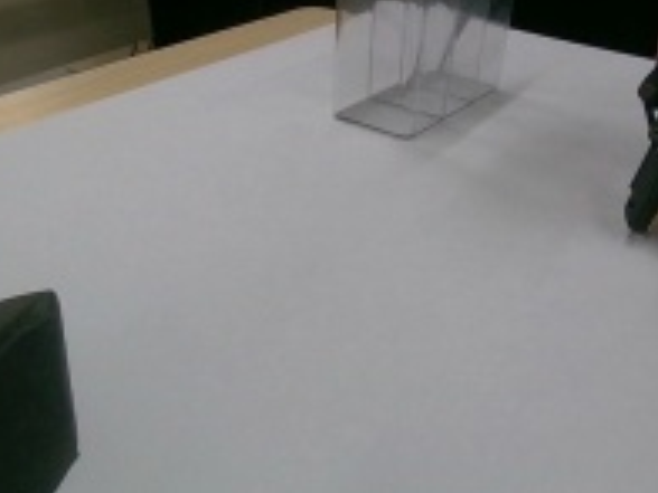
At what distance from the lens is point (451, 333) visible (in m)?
0.286

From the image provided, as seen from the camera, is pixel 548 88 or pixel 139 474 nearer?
pixel 139 474

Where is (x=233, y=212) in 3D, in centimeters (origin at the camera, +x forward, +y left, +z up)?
(36.0, 4.7, 1.6)

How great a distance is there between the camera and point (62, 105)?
525 millimetres

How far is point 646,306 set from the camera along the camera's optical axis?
0.308 meters

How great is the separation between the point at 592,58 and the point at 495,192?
0.271 metres

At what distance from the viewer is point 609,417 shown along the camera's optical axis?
250 millimetres

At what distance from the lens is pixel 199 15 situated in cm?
136.5

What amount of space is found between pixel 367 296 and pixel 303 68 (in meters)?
0.284

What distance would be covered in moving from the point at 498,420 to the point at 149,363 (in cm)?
12.6

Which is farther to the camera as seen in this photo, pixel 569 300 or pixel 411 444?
pixel 569 300

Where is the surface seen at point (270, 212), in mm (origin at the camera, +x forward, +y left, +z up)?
(362, 29, 16)

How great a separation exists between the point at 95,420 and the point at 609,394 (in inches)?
7.08

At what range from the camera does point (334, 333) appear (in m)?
0.284

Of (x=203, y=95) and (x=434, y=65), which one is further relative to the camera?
(x=203, y=95)

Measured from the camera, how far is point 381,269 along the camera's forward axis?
1.059 feet

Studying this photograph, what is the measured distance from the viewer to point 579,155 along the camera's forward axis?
17.12 inches
